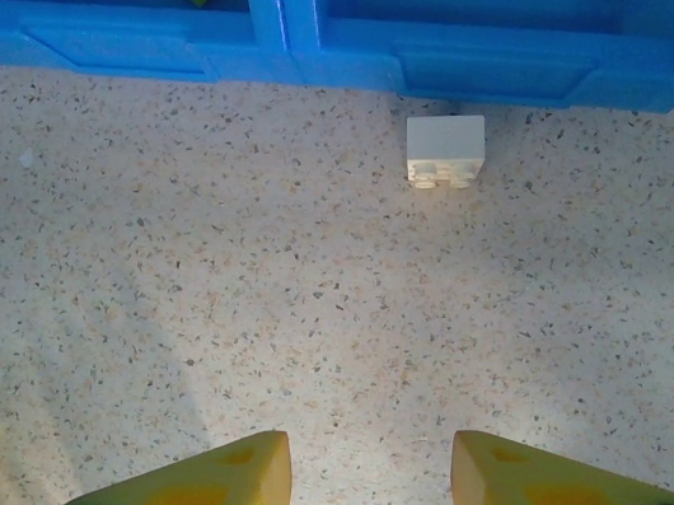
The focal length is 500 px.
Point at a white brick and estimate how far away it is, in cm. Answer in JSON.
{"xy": [445, 150], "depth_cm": 20.3}
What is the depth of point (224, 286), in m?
0.242
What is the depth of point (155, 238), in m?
0.247
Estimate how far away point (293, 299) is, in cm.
23.8
